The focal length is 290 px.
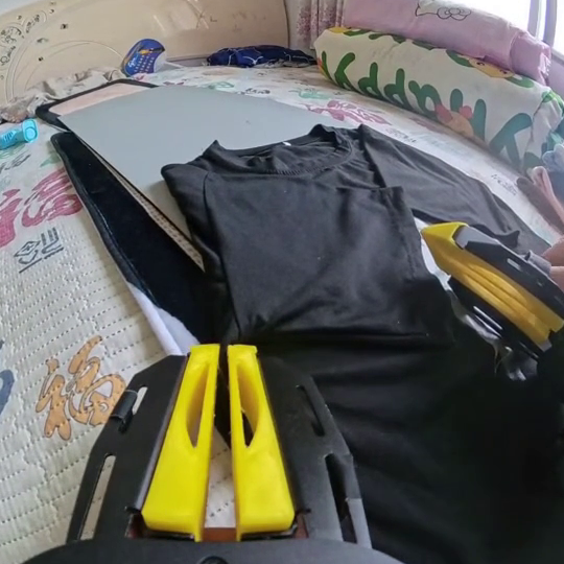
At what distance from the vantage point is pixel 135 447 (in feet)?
0.204

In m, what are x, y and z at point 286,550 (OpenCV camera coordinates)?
(0.004, 0.050, 0.040)

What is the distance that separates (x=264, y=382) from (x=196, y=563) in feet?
0.203

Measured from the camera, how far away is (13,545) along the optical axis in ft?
0.193

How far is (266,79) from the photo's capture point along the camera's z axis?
0.606m

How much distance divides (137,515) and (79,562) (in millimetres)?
19

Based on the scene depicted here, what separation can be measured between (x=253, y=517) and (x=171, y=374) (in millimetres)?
57

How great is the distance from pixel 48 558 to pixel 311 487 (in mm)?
62

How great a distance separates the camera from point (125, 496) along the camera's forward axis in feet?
0.159

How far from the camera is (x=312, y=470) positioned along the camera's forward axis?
0.212ft

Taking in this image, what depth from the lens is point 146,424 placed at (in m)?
0.070

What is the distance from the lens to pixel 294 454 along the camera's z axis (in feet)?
0.225

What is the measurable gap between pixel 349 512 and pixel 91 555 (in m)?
0.058

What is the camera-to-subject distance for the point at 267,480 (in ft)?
0.199

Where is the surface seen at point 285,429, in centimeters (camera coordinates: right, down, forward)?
(0.2, 4.1, 7.6)

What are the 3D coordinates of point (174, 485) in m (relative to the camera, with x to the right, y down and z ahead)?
(-0.024, 0.048, 0.055)

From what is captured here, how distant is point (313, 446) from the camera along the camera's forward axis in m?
0.072
